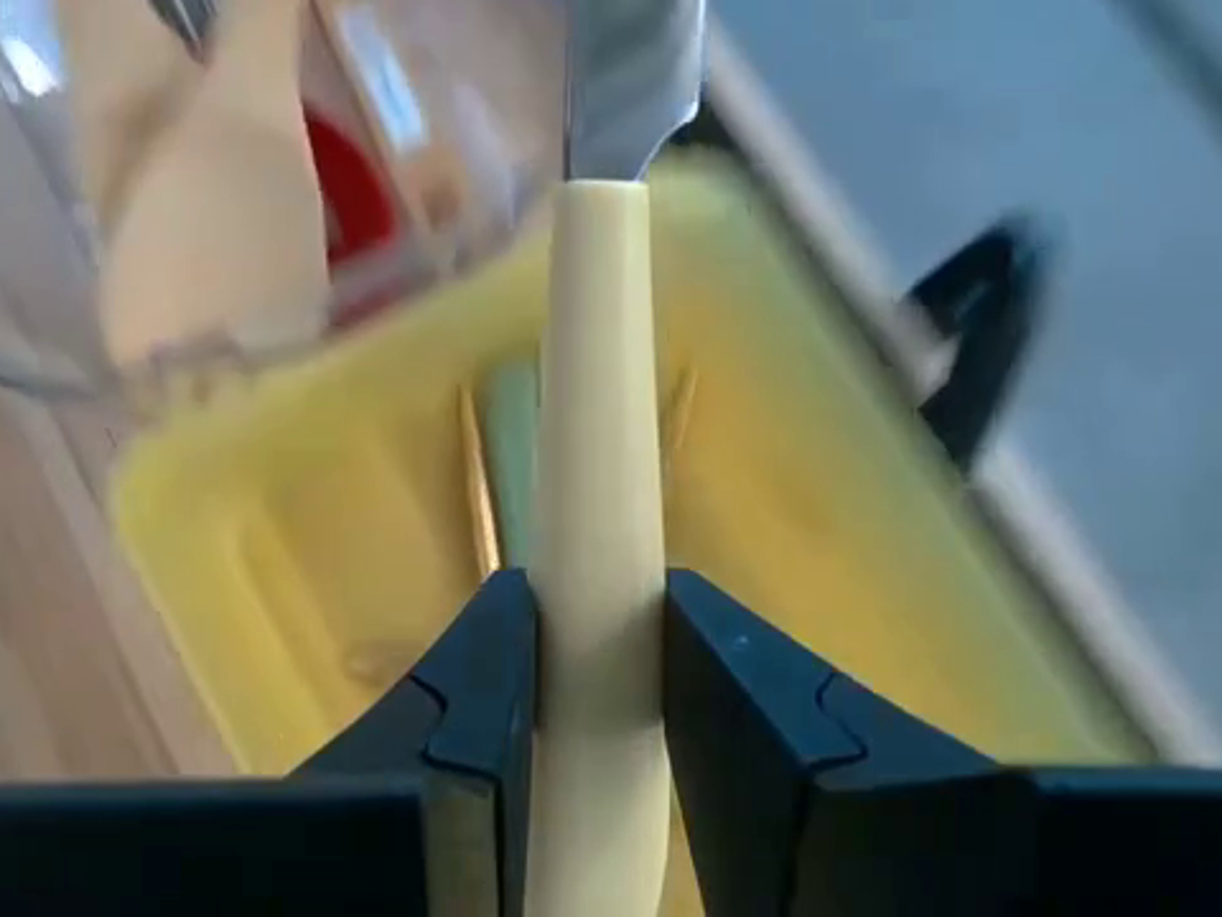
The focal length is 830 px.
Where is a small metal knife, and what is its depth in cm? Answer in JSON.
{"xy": [602, 383], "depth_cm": 9.9}
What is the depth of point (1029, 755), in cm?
25.8
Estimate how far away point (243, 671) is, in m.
0.260
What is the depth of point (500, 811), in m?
0.060
